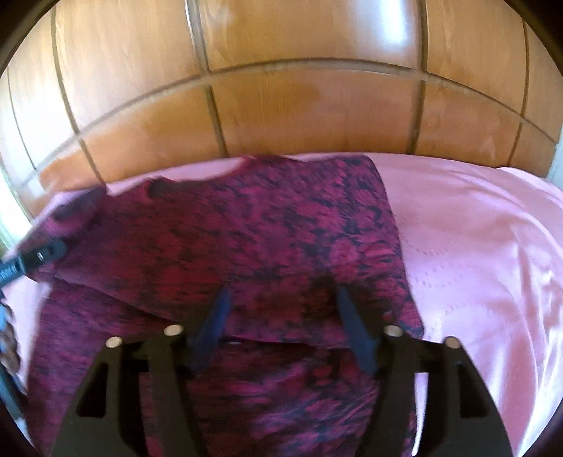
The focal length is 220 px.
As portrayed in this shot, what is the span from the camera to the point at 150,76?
244 millimetres

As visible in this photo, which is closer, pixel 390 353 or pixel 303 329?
pixel 390 353

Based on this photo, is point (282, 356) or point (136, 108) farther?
point (136, 108)

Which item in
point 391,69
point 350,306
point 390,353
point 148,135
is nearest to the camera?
point 390,353

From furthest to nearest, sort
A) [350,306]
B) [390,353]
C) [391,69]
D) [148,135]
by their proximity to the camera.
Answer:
[148,135] > [391,69] > [350,306] > [390,353]

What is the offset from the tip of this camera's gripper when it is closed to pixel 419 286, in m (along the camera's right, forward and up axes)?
(0.123, 0.031, -0.007)

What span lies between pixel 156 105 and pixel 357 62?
35.4cm

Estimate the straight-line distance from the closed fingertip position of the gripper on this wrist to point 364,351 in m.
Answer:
0.07

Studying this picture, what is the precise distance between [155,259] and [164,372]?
11.8cm

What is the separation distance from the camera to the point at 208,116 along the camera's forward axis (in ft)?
1.07

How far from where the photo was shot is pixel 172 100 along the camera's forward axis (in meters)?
0.29

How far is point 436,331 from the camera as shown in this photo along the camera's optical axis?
13.3cm

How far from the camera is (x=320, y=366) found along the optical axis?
0.10 m

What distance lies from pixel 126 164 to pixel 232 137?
11.26 inches

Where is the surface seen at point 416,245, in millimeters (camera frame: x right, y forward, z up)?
(142, 192, -8)

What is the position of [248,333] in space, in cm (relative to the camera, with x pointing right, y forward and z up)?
(-1.8, 11.1, -5.3)

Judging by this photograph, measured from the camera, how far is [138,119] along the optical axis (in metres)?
0.31

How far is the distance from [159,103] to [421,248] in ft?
1.51

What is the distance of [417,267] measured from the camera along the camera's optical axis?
173mm

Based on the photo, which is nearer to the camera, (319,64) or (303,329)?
(303,329)

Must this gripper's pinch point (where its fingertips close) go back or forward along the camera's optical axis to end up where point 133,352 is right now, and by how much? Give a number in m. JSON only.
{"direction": "back", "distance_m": 0.071}

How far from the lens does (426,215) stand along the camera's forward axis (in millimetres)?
223

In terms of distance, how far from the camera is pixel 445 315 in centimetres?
13.9

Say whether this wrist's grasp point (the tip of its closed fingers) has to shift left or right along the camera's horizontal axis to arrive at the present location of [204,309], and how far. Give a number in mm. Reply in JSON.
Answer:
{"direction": "left", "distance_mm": 34}

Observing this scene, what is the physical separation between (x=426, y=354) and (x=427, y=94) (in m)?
0.40

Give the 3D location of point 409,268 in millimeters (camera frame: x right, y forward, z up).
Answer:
(120, 174, -29)

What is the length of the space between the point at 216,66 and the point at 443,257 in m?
0.40
